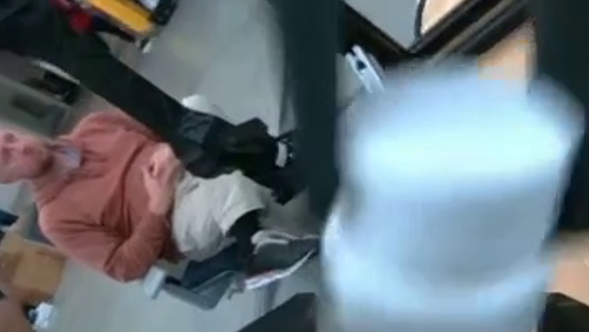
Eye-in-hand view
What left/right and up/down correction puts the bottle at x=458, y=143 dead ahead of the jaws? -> 1 millimetre to the right and 40 millimetres up should do it.
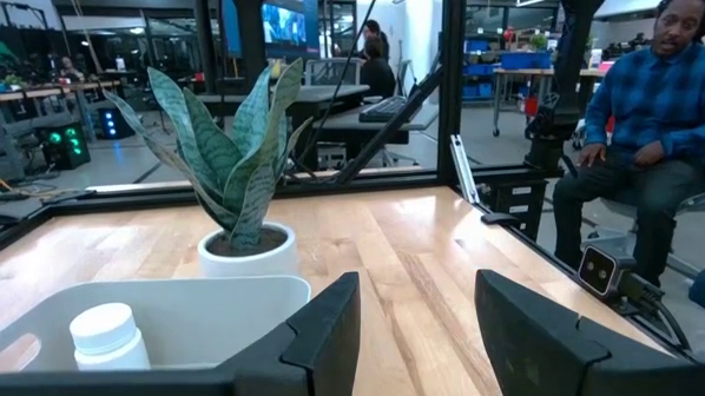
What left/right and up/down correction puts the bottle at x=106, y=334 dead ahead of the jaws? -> 193 millimetres to the left and 105 millimetres down should do it.
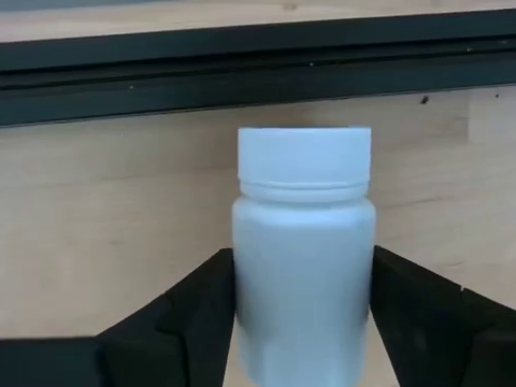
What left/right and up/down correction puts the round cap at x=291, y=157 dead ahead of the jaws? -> 4 millimetres to the left and 37 millimetres up should do it.
